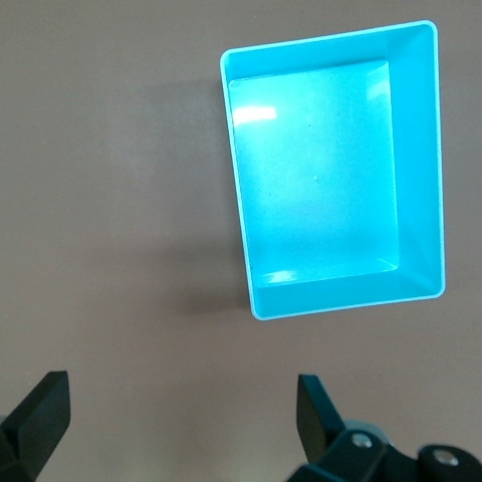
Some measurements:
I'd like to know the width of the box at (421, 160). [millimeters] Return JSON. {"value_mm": 255}
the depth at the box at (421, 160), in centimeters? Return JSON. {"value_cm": 48.5}
